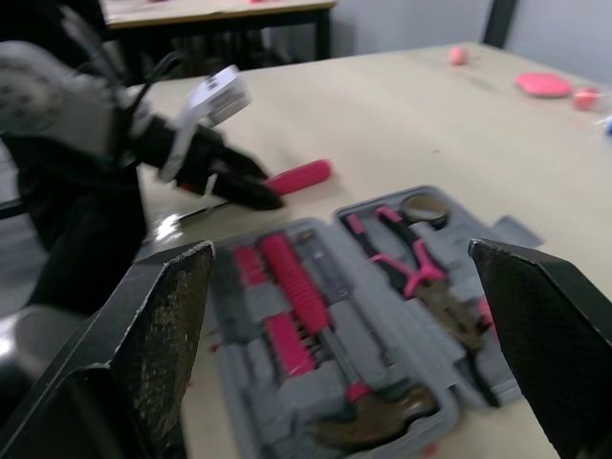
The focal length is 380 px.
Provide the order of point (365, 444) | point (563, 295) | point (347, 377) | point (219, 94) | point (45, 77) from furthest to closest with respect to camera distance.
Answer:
point (219, 94) > point (45, 77) > point (347, 377) > point (365, 444) > point (563, 295)

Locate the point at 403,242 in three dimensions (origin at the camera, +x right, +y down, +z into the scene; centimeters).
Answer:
(8.7, 1.2, 32.5)

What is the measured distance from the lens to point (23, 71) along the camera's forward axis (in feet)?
0.845

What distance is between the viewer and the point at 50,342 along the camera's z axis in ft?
1.124

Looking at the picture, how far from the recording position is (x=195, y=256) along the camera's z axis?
87mm

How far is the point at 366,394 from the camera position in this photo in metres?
0.215

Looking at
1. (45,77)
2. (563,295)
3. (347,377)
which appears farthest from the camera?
(45,77)

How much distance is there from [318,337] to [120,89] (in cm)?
26.2

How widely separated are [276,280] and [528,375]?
0.741ft

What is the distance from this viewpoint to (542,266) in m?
0.073

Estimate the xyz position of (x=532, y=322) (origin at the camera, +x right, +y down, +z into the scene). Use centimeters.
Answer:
(4.6, 1.9, 7.5)

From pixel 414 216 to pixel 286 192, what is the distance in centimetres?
13.8

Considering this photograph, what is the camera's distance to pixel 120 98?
0.311 m

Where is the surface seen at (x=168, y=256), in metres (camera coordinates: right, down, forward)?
(-0.029, 0.006, 0.079)

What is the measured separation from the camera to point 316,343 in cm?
24.6

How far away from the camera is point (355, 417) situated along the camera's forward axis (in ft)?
0.676

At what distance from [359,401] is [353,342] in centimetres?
4.0

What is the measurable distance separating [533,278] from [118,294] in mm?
79

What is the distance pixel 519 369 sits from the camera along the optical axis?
0.079 metres

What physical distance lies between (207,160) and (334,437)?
0.253 meters

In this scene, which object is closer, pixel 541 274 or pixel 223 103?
pixel 541 274

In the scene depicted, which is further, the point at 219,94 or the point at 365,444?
the point at 219,94

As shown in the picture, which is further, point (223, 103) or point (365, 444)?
point (223, 103)
